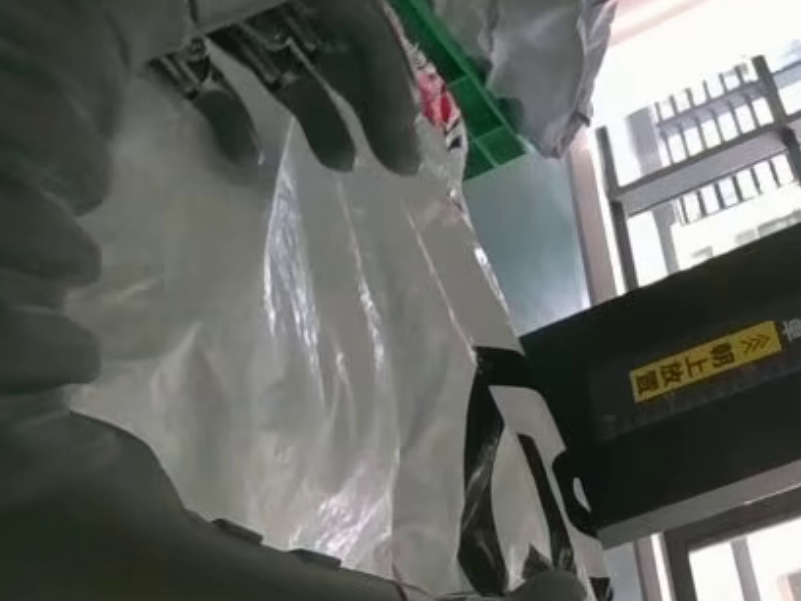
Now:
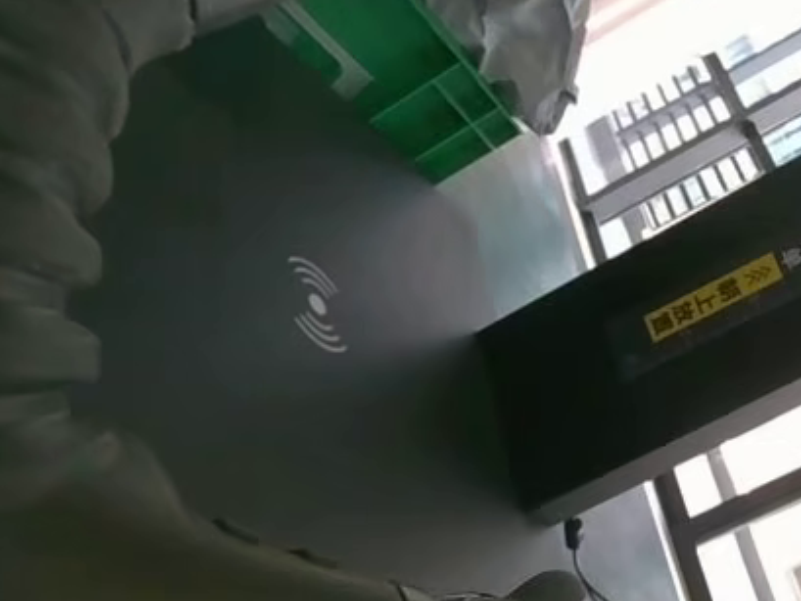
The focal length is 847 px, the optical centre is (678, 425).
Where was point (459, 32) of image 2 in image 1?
[466, 45]
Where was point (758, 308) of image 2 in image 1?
[751, 379]
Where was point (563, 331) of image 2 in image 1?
[544, 376]
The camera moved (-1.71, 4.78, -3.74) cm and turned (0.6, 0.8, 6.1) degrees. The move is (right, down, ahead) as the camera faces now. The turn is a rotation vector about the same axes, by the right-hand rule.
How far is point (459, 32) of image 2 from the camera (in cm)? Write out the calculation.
Same point in image 1: (466, 45)
Lens distortion: small
With the camera's turn undone = (466, 45) rotated by (-0.6, -0.8, -6.1) degrees = (416, 79)
Shift in y = 79 - 32 = 47 px
Pixels from centre = 79 - 425 = -346 px
Depth = (focal length · move down - pixels from centre · move ahead) / shift = (847 · 4.78 - (-346) · (-3.74)) / 47 = (4048.66 - 1294.04) / 47 = 2754.62 / 47 = 58.6 cm
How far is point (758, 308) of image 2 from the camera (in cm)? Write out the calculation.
Same point in image 1: (751, 379)
Lens distortion: small
With the camera's turn undone = (751, 379) rotated by (-0.6, -0.8, -6.1) degrees = (734, 381)
Shift in y = 381 - 308 = 73 px
Pixels from centre = 381 - 425 = -44 px
Depth = (focal length · move down - pixels from centre · move ahead) / shift = (847 · 4.78 - (-44) · (-3.74)) / 73 = (4048.66 - 164.56) / 73 = 3884.1 / 73 = 53.2 cm
